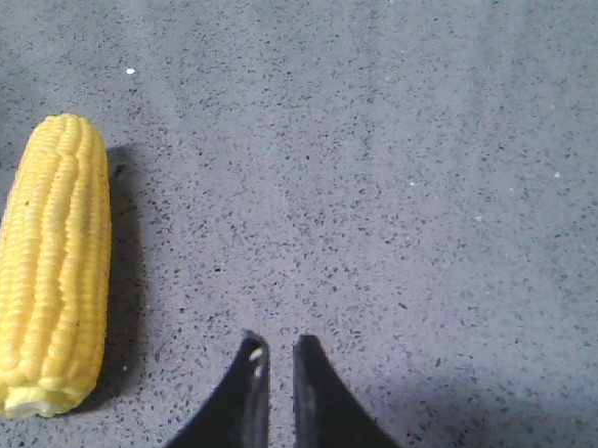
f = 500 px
Input: How far do I need to slide sideways to line up with the yellow corn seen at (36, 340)?
Output: Left 8.8 centimetres
Input: How far in the gripper's pointing direction does the yellow corn lie beyond the fingertips?
Output: 6.0 centimetres
